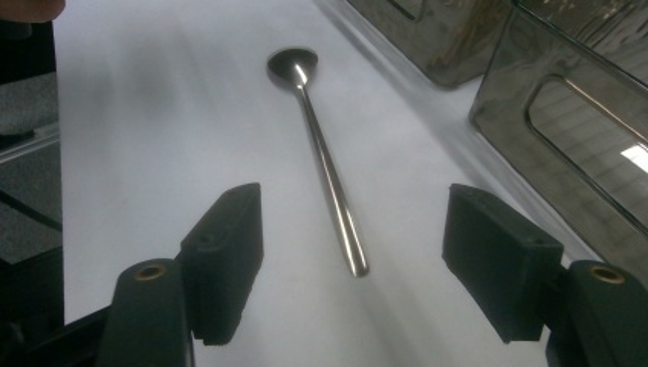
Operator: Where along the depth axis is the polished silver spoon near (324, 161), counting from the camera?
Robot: 0.196 metres
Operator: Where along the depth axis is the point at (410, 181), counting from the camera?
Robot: 0.187 metres
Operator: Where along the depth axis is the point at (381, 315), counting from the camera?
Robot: 0.151 metres
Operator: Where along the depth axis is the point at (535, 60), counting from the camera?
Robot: 0.145 metres
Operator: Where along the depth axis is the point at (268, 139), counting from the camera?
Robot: 0.210 metres
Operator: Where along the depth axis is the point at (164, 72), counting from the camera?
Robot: 0.251 metres
